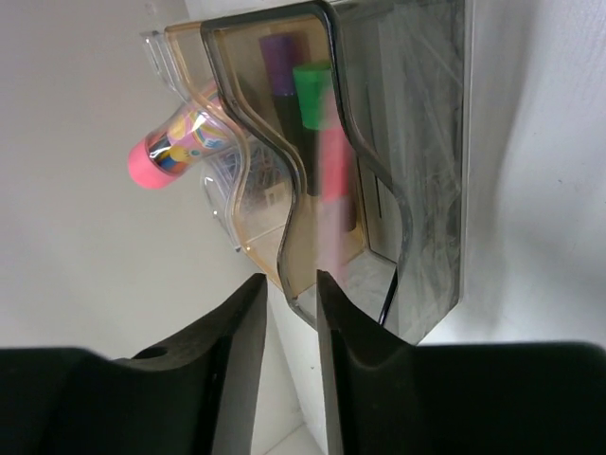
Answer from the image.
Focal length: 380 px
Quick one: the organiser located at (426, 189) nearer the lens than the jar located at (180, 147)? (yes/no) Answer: Yes
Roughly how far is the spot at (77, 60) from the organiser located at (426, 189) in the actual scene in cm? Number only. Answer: 34.8
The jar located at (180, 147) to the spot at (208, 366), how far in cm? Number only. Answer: 24.5
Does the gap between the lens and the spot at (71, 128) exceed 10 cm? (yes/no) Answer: Yes
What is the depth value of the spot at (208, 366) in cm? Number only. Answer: 6.5
